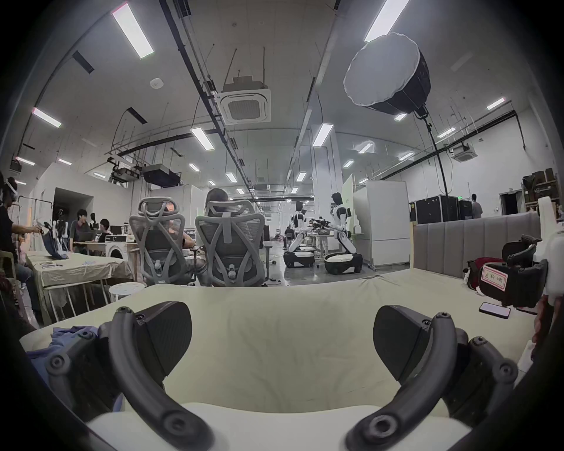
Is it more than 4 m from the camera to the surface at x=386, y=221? nope
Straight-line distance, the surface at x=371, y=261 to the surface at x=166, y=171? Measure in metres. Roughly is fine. 7.2 m
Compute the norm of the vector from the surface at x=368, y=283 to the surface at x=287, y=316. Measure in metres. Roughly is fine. 0.6 m
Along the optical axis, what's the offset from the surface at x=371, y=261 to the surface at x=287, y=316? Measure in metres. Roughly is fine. -2.4 m
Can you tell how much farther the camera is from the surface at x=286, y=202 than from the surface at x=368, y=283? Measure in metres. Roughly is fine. 7.3 m
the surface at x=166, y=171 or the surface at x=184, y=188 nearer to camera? the surface at x=166, y=171
